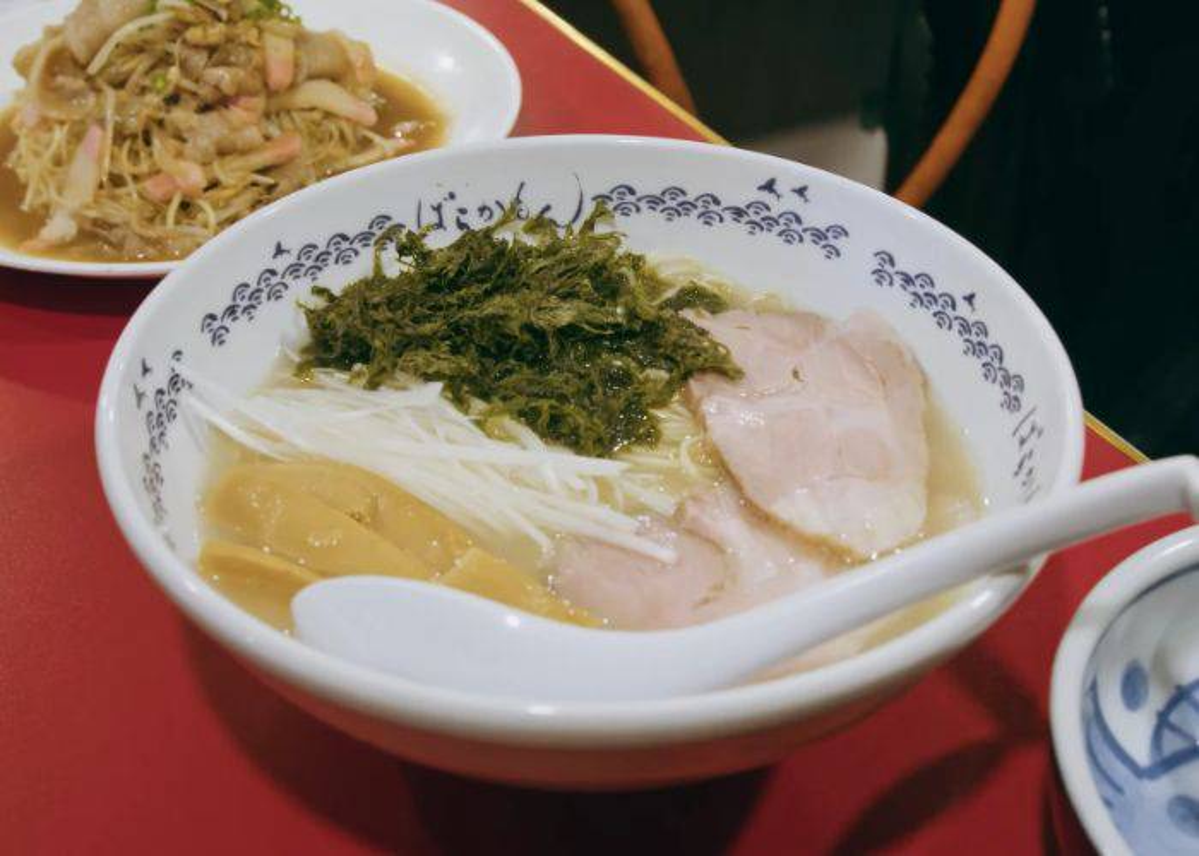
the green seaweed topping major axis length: 10.1 cm
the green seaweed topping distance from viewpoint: 36.8 cm
